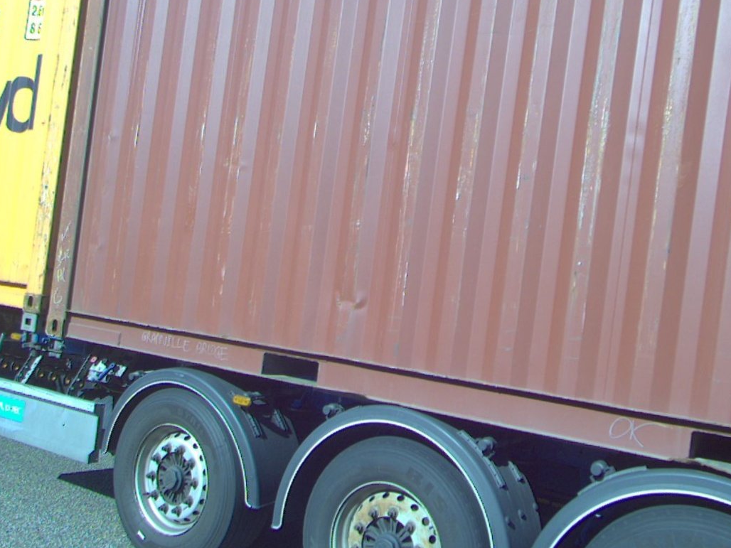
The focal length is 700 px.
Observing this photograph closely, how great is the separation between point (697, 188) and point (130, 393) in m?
4.02

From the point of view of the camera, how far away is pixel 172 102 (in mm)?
4198

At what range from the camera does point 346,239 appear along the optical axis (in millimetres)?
3433

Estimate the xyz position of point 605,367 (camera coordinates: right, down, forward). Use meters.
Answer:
(0.93, 0.35, 2.66)

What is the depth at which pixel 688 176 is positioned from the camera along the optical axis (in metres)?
2.56

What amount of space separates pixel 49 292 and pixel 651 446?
12.2ft

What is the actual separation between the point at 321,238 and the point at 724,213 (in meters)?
1.78

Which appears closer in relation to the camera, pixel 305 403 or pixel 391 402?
pixel 391 402

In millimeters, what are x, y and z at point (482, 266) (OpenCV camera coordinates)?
(499, -32, 2975)

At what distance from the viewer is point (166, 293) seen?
402 cm

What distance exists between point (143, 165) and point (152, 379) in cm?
122

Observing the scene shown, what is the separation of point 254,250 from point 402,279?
2.88 feet

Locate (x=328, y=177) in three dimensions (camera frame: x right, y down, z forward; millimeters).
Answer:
(-174, -447, 3453)

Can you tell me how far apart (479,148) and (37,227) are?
317 centimetres

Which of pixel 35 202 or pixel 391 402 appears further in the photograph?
pixel 35 202

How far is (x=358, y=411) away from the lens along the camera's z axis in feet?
12.9

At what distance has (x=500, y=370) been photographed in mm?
2895

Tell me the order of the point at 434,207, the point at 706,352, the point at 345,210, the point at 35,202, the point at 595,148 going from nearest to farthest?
the point at 706,352, the point at 595,148, the point at 434,207, the point at 345,210, the point at 35,202

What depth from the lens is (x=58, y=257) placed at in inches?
183

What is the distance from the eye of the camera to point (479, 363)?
116 inches

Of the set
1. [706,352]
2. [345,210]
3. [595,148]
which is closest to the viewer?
[706,352]

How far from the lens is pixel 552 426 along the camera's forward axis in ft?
9.06
